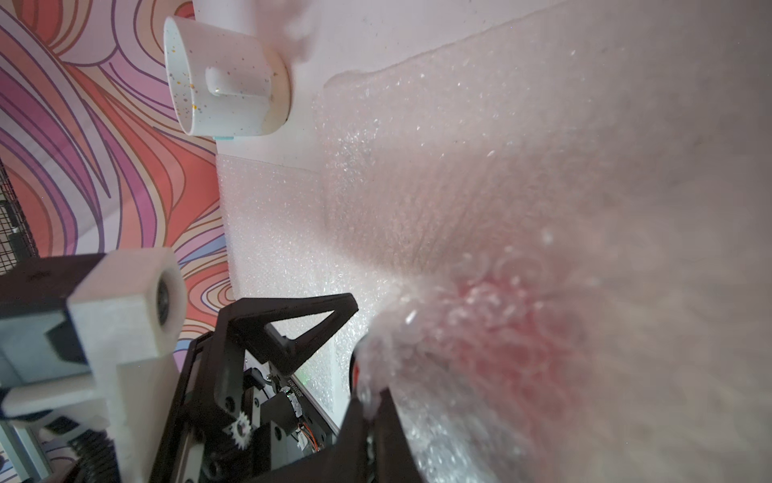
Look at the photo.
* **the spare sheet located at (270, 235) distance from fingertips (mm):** 360
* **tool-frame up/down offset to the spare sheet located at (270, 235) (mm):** 88 down
